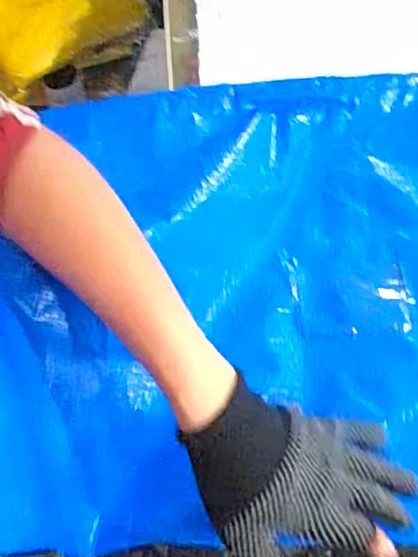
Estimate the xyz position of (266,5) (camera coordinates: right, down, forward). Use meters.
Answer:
(0.107, -0.505, 1.052)

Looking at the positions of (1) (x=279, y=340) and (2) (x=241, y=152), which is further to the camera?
(2) (x=241, y=152)

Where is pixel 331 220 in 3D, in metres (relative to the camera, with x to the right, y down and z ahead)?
(0.112, -0.054, 0.533)

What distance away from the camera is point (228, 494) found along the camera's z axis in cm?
32.8

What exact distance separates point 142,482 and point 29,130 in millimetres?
251

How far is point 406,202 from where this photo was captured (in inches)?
20.96

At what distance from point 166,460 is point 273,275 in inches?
7.25

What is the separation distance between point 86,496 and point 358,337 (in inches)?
9.64

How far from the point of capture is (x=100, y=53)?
97.9 cm

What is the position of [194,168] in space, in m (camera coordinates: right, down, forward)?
(-0.013, -0.099, 0.513)

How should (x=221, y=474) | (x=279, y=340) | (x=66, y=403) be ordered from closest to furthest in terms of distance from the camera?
(x=221, y=474), (x=66, y=403), (x=279, y=340)

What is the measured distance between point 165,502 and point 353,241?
27.3 centimetres

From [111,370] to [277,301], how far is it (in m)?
0.156

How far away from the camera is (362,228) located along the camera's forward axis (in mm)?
527

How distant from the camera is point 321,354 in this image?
18.81 inches

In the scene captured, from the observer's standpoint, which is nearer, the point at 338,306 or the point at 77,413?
the point at 77,413

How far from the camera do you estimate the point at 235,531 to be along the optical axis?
331 mm

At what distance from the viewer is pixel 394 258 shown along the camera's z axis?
507mm

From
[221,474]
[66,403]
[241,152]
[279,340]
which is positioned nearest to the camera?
[221,474]

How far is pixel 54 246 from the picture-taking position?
346 millimetres

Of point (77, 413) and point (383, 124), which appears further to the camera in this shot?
point (383, 124)

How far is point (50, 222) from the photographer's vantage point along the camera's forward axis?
34.4cm

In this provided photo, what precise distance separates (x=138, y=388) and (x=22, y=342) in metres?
0.092
